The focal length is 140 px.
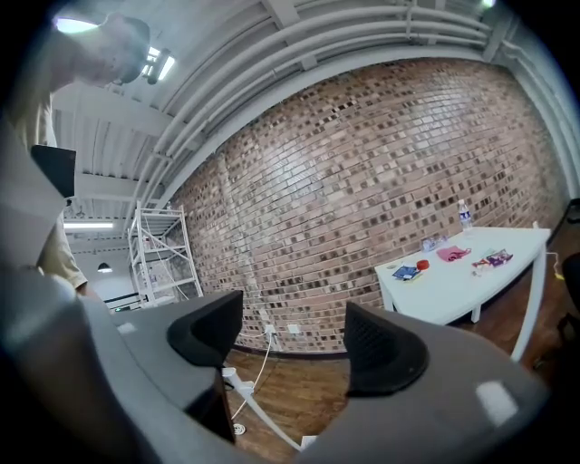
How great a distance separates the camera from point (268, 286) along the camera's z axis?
109.8 centimetres

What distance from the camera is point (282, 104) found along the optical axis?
3.408ft

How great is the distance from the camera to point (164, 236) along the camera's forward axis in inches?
73.64

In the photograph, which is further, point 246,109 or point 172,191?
point 172,191

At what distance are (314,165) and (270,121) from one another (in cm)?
65.3

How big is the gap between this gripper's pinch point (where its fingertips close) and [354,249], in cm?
86.2

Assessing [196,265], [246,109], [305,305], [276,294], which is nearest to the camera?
[305,305]

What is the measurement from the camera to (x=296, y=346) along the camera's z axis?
3.288 ft

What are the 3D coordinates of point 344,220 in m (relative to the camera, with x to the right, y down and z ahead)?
(0.359, -0.042, 0.873)

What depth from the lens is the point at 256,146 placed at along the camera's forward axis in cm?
114.3

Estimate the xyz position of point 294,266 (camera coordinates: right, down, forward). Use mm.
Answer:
(32, 302, 1009)

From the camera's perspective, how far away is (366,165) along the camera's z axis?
0.808 metres

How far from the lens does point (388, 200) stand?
0.763m

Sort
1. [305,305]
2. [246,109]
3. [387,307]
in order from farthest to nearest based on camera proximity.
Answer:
[246,109] → [305,305] → [387,307]

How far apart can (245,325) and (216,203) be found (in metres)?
1.333

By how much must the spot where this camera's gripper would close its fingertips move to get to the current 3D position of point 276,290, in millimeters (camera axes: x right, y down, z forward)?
(-108, 474, 964)

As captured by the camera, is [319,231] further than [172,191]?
No

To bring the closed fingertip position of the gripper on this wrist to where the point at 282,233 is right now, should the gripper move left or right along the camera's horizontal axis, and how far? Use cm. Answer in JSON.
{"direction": "left", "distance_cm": 5.8}

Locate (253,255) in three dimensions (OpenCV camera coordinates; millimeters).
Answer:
(-325, 245, 1155)

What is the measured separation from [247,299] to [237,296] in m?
1.327

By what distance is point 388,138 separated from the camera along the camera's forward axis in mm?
736

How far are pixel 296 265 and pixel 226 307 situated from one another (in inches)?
38.04

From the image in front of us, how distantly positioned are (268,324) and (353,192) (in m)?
1.325

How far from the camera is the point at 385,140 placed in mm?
745

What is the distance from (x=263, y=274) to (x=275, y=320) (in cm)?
44.4

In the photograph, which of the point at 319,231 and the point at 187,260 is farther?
the point at 187,260

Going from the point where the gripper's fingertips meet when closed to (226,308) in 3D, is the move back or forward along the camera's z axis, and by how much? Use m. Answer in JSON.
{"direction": "back", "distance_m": 0.034}
